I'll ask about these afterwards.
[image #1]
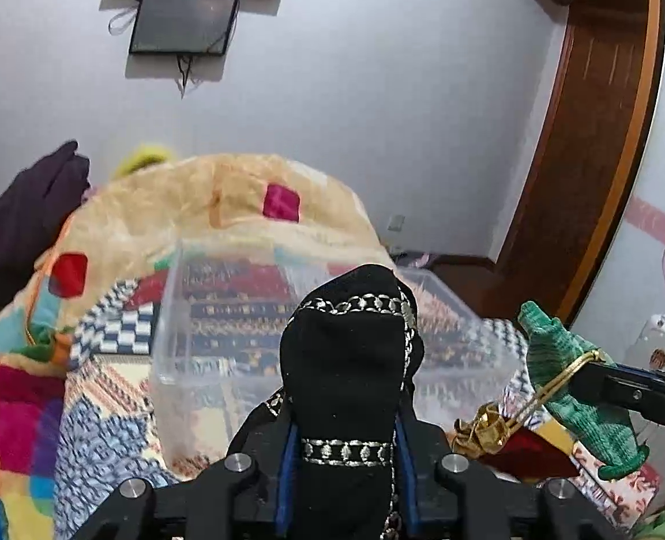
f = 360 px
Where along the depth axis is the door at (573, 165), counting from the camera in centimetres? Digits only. 171.1
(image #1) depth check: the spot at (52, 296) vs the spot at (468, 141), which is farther spot at (468, 141)
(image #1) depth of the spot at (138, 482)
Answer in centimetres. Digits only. 6.2
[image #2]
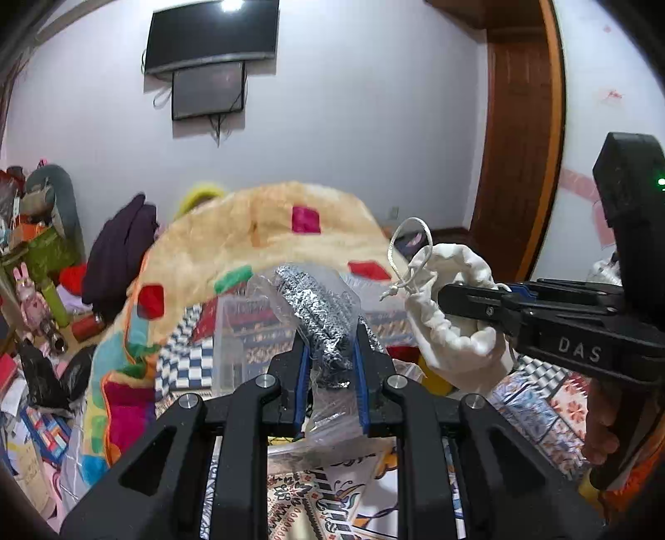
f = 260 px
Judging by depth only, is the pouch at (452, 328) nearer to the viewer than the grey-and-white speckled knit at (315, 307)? No
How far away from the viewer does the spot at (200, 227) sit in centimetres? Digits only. 63.8
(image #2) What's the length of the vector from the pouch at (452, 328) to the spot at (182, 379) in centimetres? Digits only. 26.5
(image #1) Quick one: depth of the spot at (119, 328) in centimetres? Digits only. 27.8
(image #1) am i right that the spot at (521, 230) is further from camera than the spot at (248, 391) Yes
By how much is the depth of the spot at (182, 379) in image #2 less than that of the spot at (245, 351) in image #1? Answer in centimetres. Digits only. 7.4
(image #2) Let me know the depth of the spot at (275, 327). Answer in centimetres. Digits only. 31.2
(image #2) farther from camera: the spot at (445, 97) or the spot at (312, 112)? spot at (445, 97)
